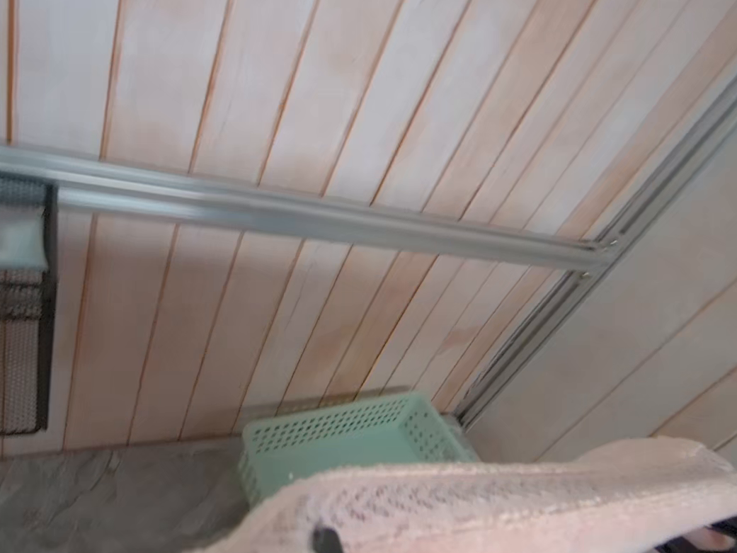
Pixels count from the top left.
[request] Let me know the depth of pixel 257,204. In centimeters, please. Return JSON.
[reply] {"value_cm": 42.3}
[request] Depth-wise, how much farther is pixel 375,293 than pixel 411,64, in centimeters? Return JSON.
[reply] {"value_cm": 18.9}
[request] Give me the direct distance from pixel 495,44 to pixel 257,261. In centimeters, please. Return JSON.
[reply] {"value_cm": 31.5}
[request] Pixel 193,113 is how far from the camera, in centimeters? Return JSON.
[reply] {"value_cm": 38.7}
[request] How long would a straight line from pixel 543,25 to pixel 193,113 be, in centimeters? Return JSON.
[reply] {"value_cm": 34.9}
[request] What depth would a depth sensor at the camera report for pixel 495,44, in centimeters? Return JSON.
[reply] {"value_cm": 49.0}
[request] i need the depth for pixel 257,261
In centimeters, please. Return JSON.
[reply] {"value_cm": 51.7}
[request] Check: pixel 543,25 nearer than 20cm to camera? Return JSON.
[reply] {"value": false}
